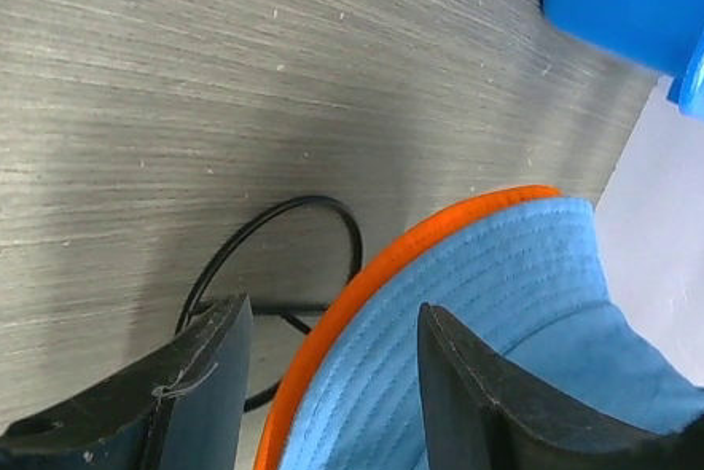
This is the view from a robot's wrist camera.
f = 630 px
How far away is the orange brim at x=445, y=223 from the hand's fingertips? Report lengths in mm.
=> 130 millimetres
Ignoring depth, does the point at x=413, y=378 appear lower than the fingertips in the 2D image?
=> yes
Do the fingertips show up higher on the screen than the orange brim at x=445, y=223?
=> no
